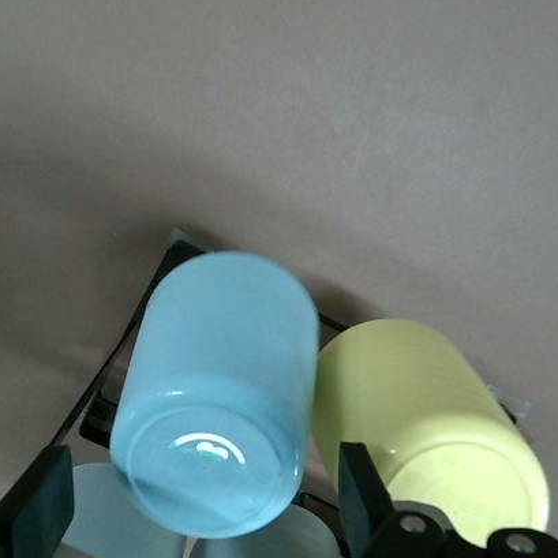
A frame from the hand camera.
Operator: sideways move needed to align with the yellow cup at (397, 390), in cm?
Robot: About 6.6 centimetres right, I think.
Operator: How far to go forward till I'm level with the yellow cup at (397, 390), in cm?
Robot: Roughly 2.2 centimetres ahead of the tips.
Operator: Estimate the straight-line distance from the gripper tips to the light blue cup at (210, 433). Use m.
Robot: approx 0.016 metres
